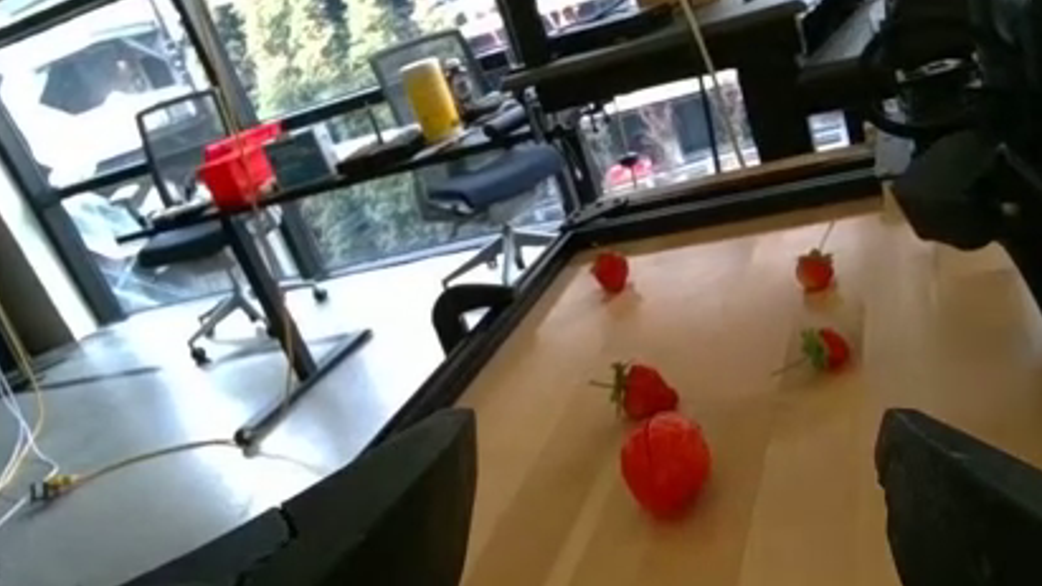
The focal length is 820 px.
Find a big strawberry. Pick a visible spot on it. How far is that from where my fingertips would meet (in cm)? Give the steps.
Where the fingertips would meet: at (684, 449), depth ≈ 11.0 cm
Big strawberry: at (642, 394), depth ≈ 49.5 cm
Forward = object depth - fingertip depth = 49.5 - 11.0 = 38.5 cm
Right of the fingertips ≈ 1.1 cm
Down from the fingertips ≈ 3.4 cm
Straight-line distance = sqrt(forward^2 + right^2 + down^2) = sqrt(38.5^2 + 1.1^2 + 3.4^2) = 38.7 cm
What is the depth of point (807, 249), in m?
0.669
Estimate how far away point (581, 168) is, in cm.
215.3
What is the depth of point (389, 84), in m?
2.377
